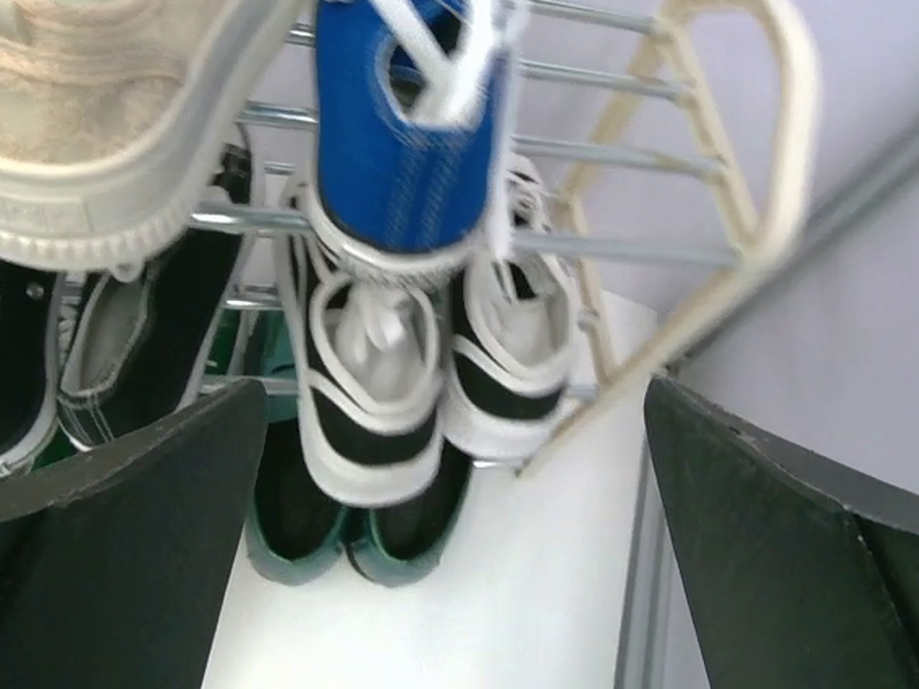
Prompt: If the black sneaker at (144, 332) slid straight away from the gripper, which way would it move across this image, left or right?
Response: left

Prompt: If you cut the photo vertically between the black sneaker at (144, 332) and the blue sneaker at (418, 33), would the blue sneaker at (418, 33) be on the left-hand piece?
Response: no

